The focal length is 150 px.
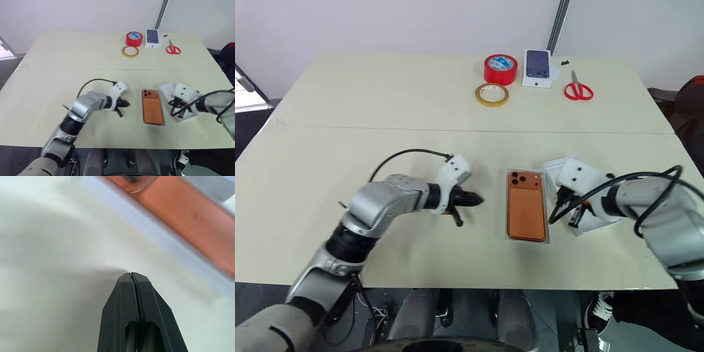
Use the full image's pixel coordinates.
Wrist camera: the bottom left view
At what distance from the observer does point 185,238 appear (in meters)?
0.106

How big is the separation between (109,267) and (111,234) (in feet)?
0.086

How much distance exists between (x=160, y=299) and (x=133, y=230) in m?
0.062

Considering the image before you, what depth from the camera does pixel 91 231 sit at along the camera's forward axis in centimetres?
10.9

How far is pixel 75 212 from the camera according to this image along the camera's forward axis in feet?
0.360

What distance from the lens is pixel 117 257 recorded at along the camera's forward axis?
107 mm

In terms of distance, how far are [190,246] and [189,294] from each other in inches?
1.43

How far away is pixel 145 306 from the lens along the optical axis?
0.063 m

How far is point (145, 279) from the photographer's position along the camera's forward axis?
8.0 centimetres

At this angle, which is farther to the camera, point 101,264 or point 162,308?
point 101,264

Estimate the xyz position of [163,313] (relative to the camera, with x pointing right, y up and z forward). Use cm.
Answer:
(2.0, -2.1, 6.1)

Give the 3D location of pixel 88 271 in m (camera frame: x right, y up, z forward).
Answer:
(-0.020, -0.005, 0.100)

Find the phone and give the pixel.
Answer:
[183,212]

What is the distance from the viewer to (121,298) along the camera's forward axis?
2.58 inches

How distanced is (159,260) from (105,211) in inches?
2.21

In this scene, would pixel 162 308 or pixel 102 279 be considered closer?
pixel 162 308

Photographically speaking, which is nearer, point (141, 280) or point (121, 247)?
point (141, 280)

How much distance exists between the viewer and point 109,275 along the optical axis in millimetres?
104
